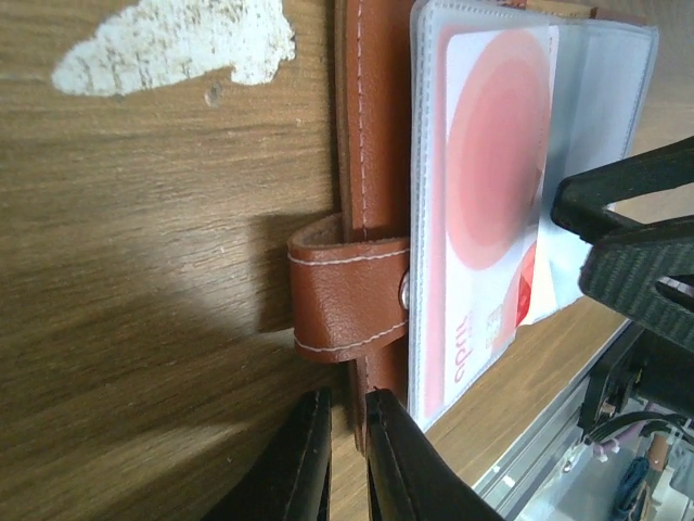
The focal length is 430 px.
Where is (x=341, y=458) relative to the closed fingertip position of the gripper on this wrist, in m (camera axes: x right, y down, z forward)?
(-0.002, 0.016, 0.015)

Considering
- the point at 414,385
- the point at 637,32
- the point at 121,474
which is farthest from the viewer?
the point at 637,32

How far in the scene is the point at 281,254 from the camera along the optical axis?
7.8cm

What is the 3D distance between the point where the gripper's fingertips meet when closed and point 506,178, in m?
0.066

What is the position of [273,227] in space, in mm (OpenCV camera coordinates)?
(-13, -7, 75)

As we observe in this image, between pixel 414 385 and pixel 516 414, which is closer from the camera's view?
pixel 414 385

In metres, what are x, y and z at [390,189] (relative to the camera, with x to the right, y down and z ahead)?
(0.009, -0.014, 0.081)

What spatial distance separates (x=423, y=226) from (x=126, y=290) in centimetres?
5.2

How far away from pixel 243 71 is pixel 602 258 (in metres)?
0.089

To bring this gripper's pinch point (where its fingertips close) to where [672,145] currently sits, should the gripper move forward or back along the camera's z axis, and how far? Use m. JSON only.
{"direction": "forward", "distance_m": 0.026}

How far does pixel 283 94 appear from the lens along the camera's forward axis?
2.70 inches

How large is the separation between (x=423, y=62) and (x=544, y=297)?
0.358 feet

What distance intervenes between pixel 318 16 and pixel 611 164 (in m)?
0.100

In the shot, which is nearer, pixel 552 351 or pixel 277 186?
pixel 277 186

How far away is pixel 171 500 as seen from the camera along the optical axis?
76 millimetres

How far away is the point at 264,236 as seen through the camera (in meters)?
0.074

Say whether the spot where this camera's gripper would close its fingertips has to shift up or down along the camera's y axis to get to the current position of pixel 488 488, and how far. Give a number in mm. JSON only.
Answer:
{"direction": "down", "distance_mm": 75}

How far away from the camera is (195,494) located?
80mm

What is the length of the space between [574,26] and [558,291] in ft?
0.294

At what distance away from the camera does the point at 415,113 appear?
0.074 m

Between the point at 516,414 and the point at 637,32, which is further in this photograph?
the point at 516,414

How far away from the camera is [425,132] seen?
0.246 ft

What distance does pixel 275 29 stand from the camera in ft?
0.212

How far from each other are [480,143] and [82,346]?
8.0 centimetres

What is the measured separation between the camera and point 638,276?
9.8cm

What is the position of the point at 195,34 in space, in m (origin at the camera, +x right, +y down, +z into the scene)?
(-0.020, -0.031, 0.057)

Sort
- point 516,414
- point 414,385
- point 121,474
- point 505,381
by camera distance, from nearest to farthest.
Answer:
point 121,474 < point 414,385 < point 505,381 < point 516,414
